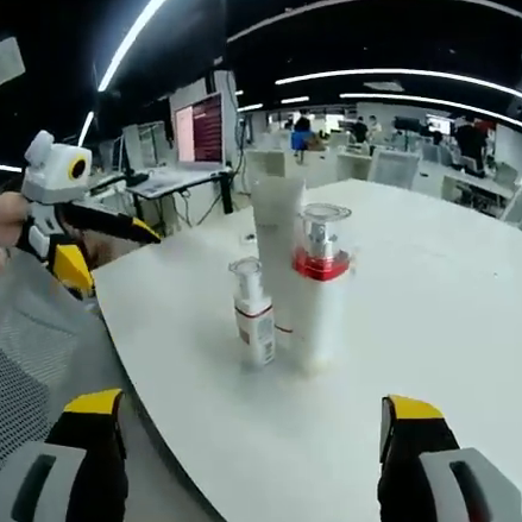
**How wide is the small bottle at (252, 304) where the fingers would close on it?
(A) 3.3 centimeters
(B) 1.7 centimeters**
(A)

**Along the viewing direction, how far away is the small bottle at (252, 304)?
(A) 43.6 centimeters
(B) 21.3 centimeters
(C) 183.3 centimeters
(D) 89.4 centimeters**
(B)

